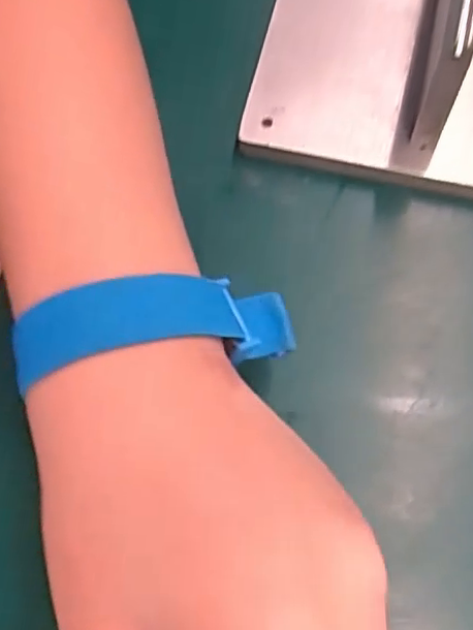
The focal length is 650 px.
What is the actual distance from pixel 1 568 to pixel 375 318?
15.0 centimetres

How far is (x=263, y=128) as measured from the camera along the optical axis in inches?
9.86

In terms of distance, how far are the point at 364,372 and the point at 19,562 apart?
13.0 centimetres

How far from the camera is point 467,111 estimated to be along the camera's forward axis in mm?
247

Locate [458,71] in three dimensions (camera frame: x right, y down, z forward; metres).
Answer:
(0.071, -0.078, 0.204)

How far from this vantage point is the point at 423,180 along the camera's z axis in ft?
0.793

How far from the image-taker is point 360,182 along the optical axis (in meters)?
0.249

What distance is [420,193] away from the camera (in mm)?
243

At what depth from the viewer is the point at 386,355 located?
0.232 meters

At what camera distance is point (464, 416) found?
8.68 inches

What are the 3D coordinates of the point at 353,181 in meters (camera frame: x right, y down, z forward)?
(0.046, -0.052, 0.250)

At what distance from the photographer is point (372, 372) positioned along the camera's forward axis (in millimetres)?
232

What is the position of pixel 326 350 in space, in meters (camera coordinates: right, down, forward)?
(0.034, 0.013, 0.237)

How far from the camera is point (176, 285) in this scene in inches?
7.01
